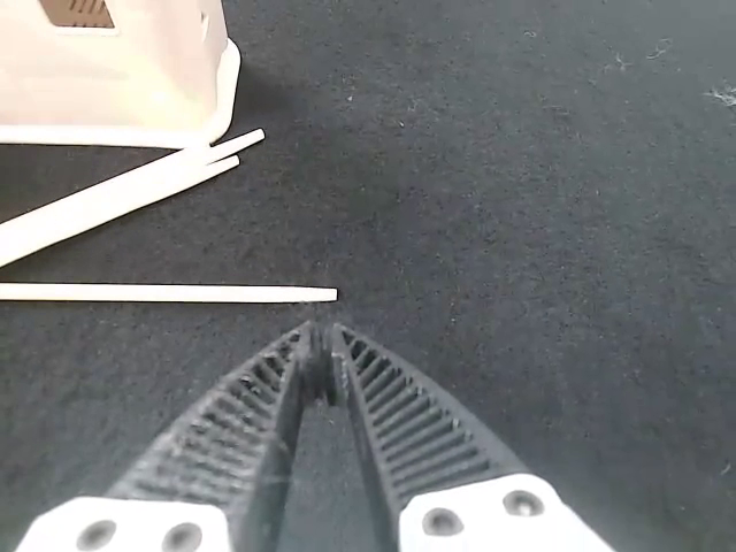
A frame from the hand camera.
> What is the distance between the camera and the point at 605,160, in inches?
9.1 inches
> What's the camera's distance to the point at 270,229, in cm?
20.5 centimetres
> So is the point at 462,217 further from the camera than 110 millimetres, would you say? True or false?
true
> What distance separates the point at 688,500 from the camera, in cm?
16.5 centimetres
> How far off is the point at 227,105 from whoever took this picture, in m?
0.227 metres
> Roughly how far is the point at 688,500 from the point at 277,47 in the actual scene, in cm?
25.3 centimetres
